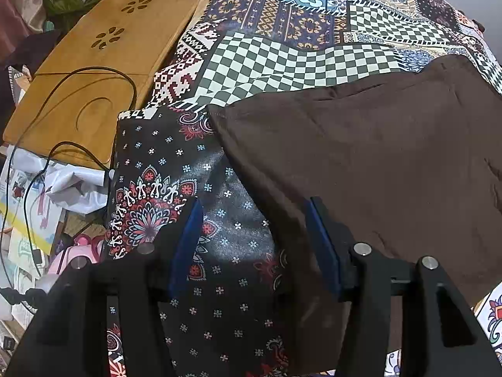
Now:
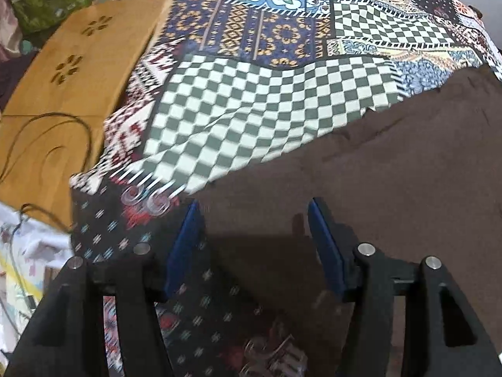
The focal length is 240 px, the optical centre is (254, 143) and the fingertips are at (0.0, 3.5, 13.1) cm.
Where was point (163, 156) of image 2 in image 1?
[215, 95]
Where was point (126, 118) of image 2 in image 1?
[177, 71]
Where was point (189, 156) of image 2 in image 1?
[237, 97]
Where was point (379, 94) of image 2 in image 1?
[384, 68]
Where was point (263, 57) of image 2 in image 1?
[292, 40]
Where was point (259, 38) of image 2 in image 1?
[288, 26]
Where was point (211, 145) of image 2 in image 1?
[254, 91]
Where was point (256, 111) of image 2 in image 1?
[287, 76]
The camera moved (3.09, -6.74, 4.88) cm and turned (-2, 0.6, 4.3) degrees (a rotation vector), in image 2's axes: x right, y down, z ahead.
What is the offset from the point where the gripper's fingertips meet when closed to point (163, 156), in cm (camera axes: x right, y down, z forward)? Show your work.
Same point in image 1: (215, 95)
Lens distortion: small
With the camera's turn undone = (215, 95) rotated by (2, -0.6, -4.3) degrees = (208, 89)
Disparity in y = 89 − 156 = -67 px
Pixels from centre = 89 − 143 = -54 px
Depth = (focal length × move down − pixels from centre × move ahead) ÷ disparity = (240 × (-6.74) − (-54) × 4.88) ÷ (-67) = (-1617.6 − (-263.52)) ÷ (-67) = -1354.08 ÷ (-67) = 20.2 cm
Right of the camera ≈ -8.2 cm
Down from the camera ≈ 1.2 cm
Offset = (right, down, depth) − fingertips = (-8.2, 1.2, 20.2) − (0.0, 3.5, 13.1) = (-8.2, -2.3, 7.1) cm
Between the fingers? no
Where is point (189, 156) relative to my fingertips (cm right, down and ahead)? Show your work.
Same point in image 1: (237, 97)
Lens distortion: small
With the camera's turn undone = (237, 97) rotated by (2, -0.6, -4.3) degrees = (231, 90)
Disparity in y = 90 − 156 = -66 px
Pixels from centre = 90 − 143 = -53 px
Depth = (focal length × move down − pixels from centre × move ahead) ÷ disparity = (240 × (-6.74) − (-53) × 4.88) ÷ (-66) = (-1617.6 − (-258.64)) ÷ (-66) = -1358.96 ÷ (-66) = 20.6 cm
Right of the camera ≈ -5.8 cm
Down from the camera ≈ 1.2 cm
Offset = (right, down, depth) − fingertips = (-5.8, 1.2, 20.6) − (0.0, 3.5, 13.1) = (-5.8, -2.3, 7.5) cm
Between the fingers? no
